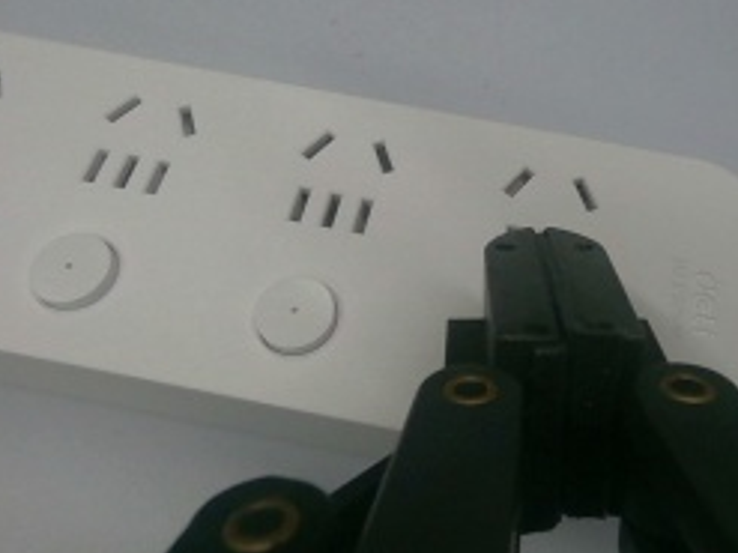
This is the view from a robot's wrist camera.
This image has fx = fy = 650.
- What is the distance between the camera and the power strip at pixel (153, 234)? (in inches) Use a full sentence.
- The estimated depth of the power strip at pixel (153, 234) from the camera is 4.8 in.
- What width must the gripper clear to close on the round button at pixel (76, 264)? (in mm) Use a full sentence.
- A gripper closing on the round button at pixel (76, 264) needs an opening of about 15 mm.
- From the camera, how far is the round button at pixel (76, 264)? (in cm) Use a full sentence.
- The camera sees the round button at pixel (76, 264) at a depth of 11.7 cm.
